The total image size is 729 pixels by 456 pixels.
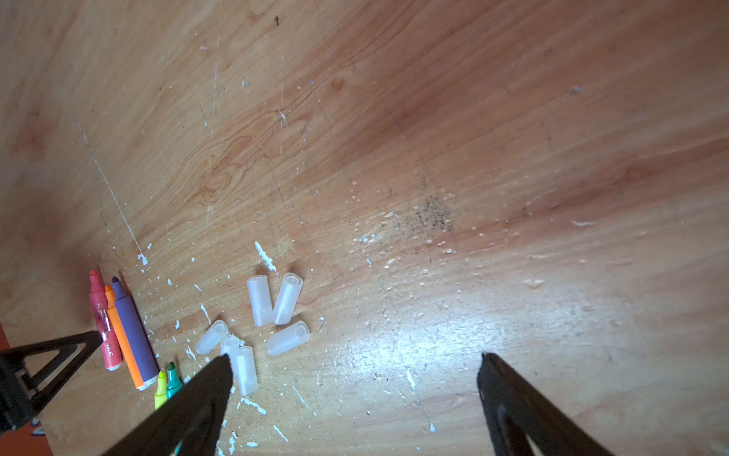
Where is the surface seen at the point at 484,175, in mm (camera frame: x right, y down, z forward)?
(66, -28, 146)

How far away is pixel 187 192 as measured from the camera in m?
0.239

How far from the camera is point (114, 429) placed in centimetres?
39.1

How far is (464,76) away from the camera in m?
0.141

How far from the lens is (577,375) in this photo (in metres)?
0.146

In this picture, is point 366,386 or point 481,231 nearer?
point 481,231

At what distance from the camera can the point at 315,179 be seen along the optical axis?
186mm

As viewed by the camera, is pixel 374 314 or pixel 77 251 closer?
pixel 374 314

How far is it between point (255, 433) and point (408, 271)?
23.2 cm

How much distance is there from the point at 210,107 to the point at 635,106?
10.62 inches

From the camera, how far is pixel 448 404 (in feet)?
0.583

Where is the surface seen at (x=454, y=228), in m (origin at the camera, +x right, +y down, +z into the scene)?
(0.053, 0.000, 0.157)

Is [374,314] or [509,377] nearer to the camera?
[509,377]

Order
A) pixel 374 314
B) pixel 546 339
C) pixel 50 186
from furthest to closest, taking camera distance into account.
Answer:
pixel 50 186 → pixel 374 314 → pixel 546 339

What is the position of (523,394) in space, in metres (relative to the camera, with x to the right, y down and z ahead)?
(0.046, 0.045, 0.079)

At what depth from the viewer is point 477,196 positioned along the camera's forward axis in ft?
0.489

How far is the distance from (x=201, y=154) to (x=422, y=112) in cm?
19.1

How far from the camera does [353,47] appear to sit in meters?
0.159

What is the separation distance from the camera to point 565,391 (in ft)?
0.492

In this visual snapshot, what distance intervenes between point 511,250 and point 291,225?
0.149m

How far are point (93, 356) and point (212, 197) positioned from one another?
1.202ft

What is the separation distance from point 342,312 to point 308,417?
4.16 inches

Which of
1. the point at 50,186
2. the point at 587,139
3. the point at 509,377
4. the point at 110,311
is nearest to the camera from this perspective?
the point at 509,377
